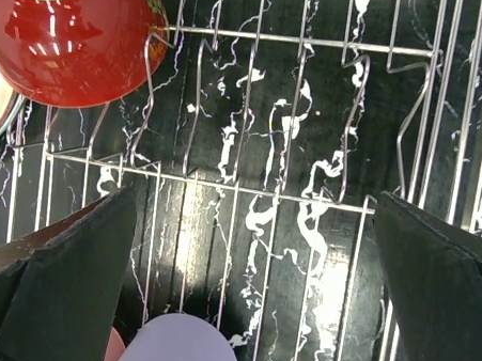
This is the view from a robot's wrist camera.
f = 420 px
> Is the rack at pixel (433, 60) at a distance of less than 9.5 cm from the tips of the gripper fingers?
No
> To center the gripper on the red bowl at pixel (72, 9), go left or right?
Left!
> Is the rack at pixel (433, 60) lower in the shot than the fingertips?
No.
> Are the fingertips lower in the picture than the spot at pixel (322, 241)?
No.
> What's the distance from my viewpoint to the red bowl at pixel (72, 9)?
22.0 cm.
